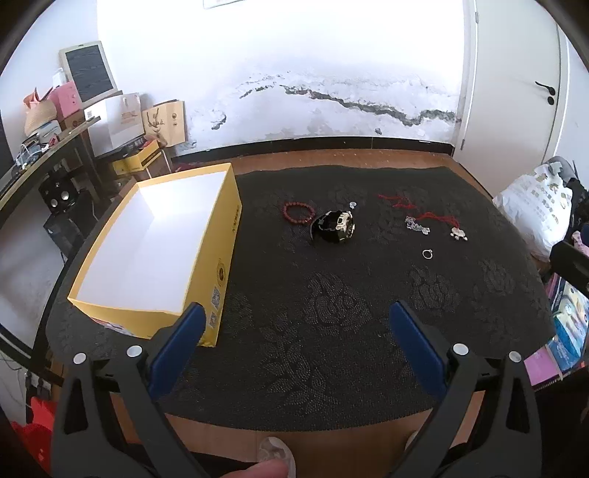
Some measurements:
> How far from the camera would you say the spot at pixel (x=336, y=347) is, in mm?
Its depth is about 262 mm.
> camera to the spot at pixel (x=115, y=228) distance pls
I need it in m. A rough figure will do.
0.34 m, roughly.
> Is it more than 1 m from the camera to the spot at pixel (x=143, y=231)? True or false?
false
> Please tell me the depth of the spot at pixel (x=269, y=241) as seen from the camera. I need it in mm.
Roughly 402 mm.
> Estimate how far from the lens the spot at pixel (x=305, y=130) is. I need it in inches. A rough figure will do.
Around 61 in.
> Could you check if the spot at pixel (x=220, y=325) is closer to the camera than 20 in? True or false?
true
